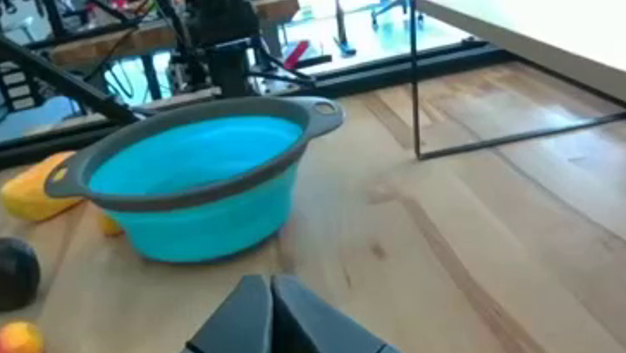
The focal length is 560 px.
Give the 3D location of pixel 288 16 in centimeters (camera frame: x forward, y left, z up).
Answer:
(171.5, 8.1, 47.6)

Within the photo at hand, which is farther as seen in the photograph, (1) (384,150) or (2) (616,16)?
(1) (384,150)

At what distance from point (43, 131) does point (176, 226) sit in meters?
0.56

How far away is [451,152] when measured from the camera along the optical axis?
550 mm

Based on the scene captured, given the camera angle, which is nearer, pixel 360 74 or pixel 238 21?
pixel 238 21

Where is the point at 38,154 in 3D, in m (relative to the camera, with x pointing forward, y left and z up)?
(0.717, 0.371, 0.032)

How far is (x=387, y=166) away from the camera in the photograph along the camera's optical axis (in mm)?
543

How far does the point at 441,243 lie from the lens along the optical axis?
41.6 centimetres

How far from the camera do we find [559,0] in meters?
0.38

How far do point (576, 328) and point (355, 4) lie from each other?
4683 mm

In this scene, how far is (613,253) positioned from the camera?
37.9 centimetres

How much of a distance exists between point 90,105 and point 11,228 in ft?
0.71

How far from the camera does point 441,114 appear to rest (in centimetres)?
64.2

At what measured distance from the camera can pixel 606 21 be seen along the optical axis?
1.034ft

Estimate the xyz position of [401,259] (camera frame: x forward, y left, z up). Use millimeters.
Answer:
(404, -60, -58)

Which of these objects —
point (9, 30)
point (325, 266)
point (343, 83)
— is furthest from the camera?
point (9, 30)

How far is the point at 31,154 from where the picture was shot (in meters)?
0.71

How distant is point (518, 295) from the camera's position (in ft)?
1.16

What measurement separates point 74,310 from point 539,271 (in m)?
0.32

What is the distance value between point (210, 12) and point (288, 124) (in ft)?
0.87

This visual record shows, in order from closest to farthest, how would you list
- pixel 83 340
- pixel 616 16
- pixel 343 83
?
pixel 616 16 → pixel 83 340 → pixel 343 83

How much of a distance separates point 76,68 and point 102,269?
1.50 metres

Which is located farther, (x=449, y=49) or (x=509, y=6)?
(x=449, y=49)
